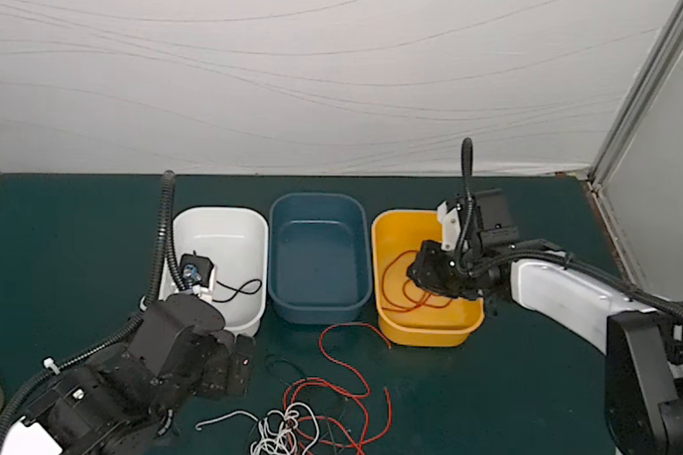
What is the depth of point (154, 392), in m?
0.532
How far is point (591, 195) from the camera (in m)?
1.229
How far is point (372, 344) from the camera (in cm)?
101.8
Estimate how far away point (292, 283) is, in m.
1.064
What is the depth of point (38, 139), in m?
1.189
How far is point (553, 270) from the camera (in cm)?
67.5
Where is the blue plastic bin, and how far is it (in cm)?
(321, 247), 112.8 cm
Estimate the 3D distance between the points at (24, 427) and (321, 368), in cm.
56.4
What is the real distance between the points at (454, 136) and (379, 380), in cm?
49.0
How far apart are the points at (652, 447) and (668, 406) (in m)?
0.036
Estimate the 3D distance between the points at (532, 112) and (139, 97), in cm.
70.7
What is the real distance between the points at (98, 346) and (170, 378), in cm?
7.2
